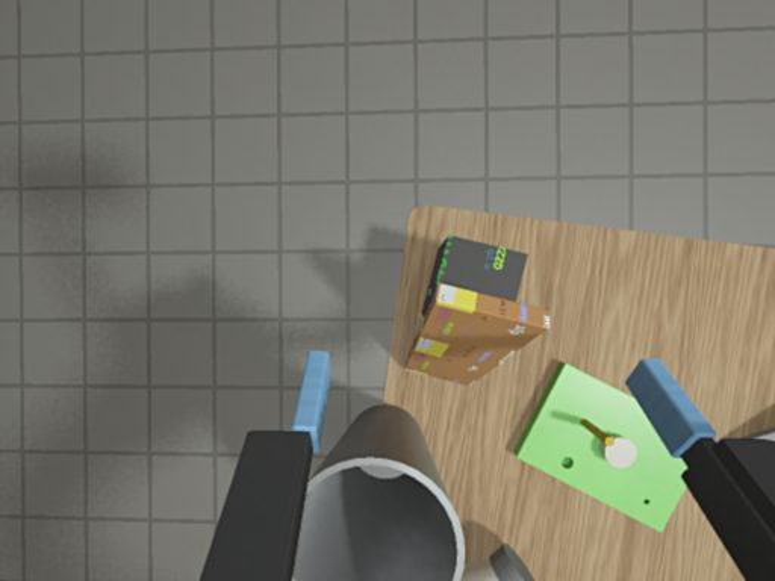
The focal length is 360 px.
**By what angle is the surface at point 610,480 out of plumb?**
90 degrees.

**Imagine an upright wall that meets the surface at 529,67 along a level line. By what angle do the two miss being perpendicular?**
0 degrees.

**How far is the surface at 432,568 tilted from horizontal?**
84 degrees.

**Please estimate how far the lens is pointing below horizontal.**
87 degrees.

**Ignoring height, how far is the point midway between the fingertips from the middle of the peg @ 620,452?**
6 in.

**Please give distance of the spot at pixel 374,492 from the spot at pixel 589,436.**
6 in.

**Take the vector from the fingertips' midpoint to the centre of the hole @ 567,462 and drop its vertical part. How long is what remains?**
5 in.

